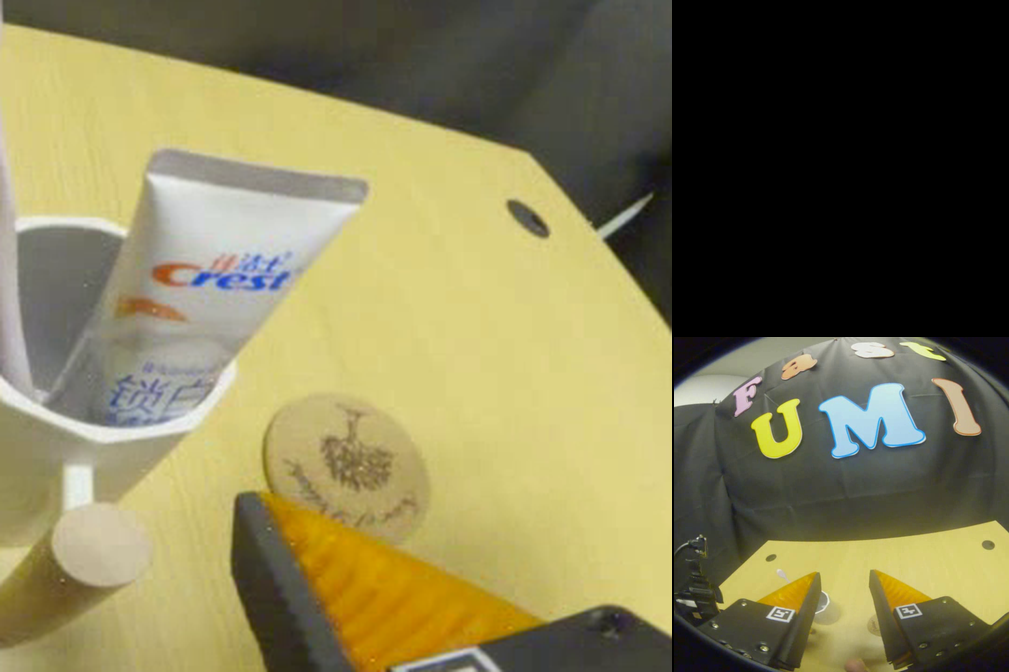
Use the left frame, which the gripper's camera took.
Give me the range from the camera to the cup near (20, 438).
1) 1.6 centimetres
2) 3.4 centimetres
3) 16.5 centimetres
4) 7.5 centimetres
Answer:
3)
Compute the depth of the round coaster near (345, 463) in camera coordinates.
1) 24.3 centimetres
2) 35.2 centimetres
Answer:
2)
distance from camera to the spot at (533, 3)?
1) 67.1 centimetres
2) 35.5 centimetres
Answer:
1)
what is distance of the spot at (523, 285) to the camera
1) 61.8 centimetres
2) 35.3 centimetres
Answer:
1)
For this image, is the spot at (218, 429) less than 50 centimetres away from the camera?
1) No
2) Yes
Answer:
2)
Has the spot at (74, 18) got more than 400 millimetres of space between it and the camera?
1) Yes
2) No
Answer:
1)
